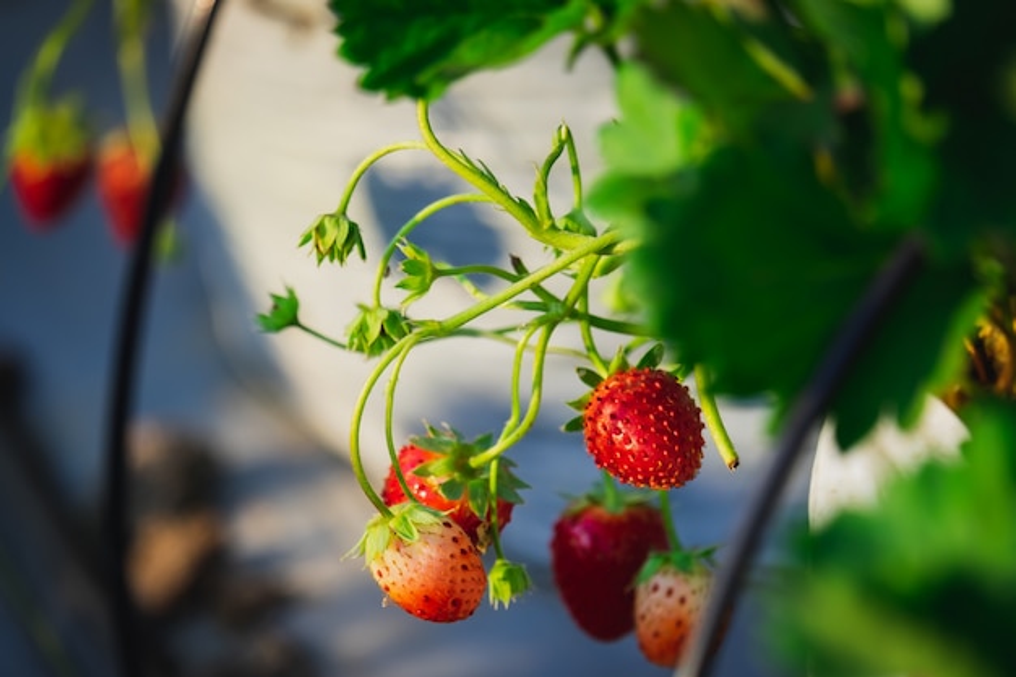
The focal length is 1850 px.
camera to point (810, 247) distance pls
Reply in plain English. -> In camera coordinates, point (810, 247) has a depth of 313 mm.
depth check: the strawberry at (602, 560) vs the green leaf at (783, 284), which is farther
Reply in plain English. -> Of the pair the strawberry at (602, 560) and the green leaf at (783, 284), the one farther out is the strawberry.
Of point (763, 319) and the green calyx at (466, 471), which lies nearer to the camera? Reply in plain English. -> Measured from the camera, the closer of point (763, 319) and the green calyx at (466, 471) is point (763, 319).
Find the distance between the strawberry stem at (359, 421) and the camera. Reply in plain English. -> The strawberry stem at (359, 421) sits 396 mm from the camera.
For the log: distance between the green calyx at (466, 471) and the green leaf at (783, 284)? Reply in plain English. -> Between the green calyx at (466, 471) and the green leaf at (783, 284), the distance is 137 mm.
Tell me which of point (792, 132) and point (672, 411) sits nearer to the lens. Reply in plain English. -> Of point (792, 132) and point (672, 411), the shallower in depth is point (792, 132).
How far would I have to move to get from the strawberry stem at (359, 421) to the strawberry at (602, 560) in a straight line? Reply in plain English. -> The distance of the strawberry stem at (359, 421) from the strawberry at (602, 560) is about 114 mm.
